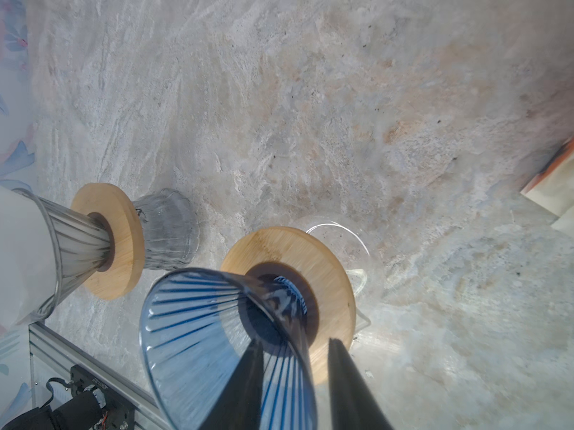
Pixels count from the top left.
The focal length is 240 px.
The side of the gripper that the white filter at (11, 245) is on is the left.
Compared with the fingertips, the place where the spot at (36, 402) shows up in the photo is lower.
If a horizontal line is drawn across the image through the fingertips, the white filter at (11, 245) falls above it.
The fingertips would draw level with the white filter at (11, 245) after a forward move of 3.5 inches.
